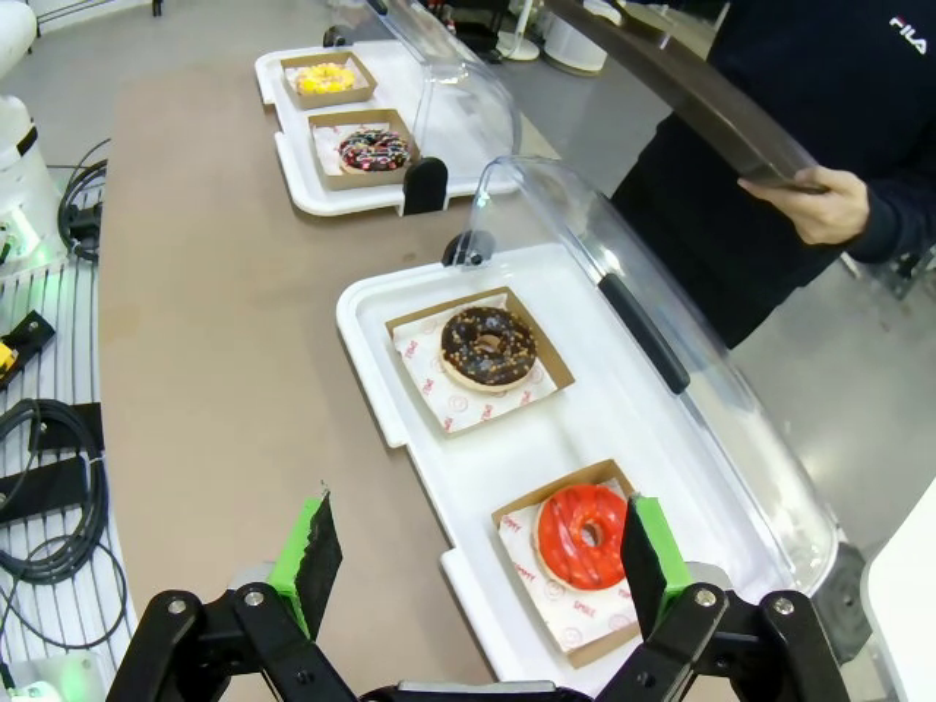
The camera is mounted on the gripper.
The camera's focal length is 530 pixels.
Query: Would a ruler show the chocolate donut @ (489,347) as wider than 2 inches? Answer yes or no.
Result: yes
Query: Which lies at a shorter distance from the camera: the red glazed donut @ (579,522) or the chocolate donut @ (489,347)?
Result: red glazed donut
